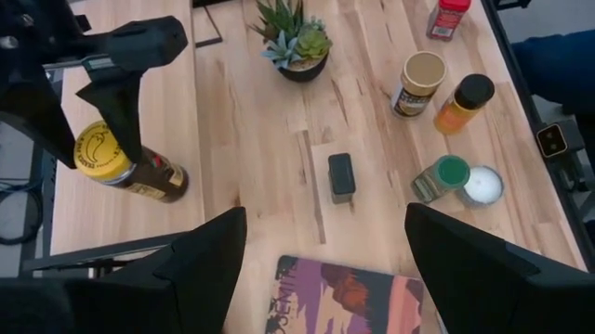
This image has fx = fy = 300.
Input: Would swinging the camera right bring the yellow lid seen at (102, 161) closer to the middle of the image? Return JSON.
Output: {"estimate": "no"}
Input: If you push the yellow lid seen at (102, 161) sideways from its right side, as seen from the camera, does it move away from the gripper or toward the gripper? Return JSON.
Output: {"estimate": "away from the gripper"}
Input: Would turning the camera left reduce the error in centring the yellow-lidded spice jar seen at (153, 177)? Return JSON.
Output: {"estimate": "yes"}
